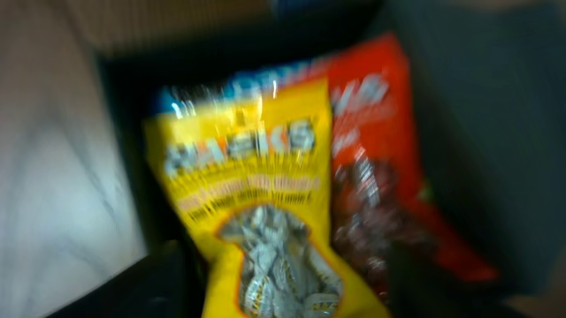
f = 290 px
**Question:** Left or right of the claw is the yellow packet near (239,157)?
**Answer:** Left.

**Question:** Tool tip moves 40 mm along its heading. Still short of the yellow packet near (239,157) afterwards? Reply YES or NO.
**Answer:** YES.

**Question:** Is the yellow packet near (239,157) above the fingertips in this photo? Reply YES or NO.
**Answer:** YES.

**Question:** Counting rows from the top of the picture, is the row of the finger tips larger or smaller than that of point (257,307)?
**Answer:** Smaller.

